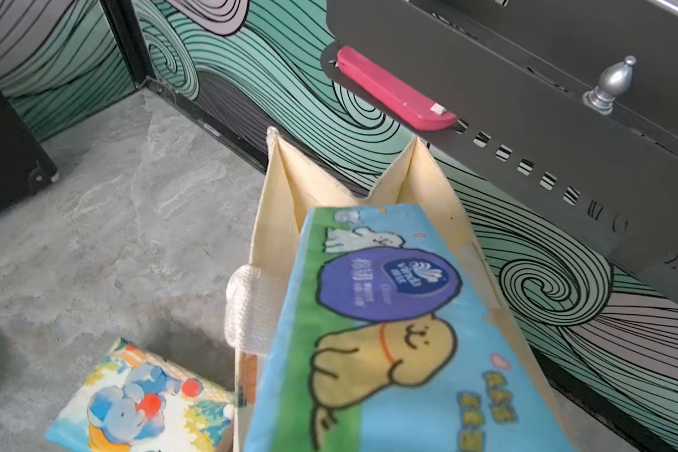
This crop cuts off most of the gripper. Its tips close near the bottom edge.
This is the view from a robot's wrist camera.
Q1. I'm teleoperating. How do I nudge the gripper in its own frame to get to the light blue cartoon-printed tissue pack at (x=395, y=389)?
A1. right by 0.1 inches, up by 0.9 inches, back by 0.2 inches

